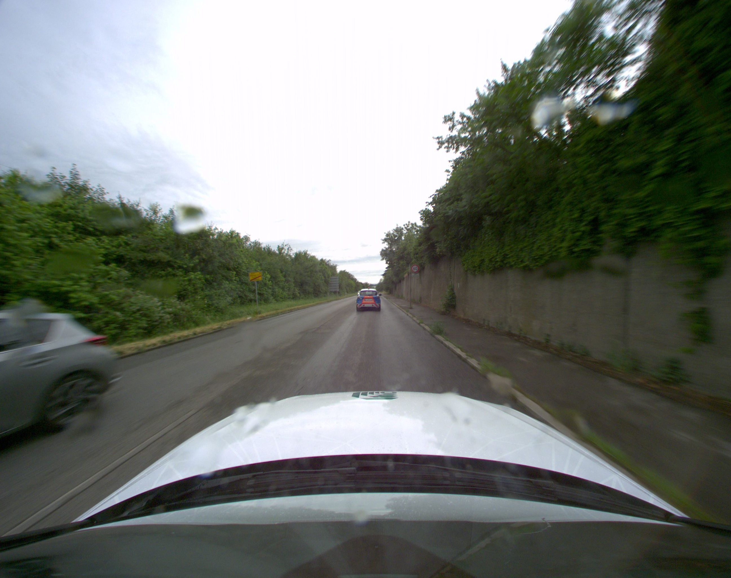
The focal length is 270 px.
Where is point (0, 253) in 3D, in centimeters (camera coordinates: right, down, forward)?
(-1056, -96, 779)

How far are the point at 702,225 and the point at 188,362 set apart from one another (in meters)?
9.14

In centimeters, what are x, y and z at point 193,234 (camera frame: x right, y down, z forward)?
(-1218, -359, 1878)

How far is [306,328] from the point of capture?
10.8 meters

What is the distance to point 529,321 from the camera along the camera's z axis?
739 cm

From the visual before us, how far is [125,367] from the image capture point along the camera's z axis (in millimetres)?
3991

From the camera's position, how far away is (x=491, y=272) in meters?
9.83

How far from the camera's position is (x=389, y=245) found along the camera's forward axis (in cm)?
4808

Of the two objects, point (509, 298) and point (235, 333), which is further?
point (235, 333)

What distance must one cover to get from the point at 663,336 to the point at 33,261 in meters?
15.8

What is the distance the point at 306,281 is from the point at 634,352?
41.6 metres

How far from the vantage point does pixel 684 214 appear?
3.56 meters

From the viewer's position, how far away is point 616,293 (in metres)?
4.75

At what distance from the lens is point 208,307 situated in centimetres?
1582

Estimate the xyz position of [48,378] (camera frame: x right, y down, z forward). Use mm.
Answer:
(-3584, 996, 3039)

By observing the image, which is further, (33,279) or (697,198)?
(33,279)

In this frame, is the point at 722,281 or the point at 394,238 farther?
the point at 394,238

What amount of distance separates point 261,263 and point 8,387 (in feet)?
87.4

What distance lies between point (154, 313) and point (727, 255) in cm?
1408

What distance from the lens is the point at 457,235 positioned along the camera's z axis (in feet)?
40.3

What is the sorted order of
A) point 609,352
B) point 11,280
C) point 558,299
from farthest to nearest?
point 11,280 > point 558,299 > point 609,352

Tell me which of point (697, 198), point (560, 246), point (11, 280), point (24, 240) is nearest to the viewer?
point (697, 198)

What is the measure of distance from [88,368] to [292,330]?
733 centimetres
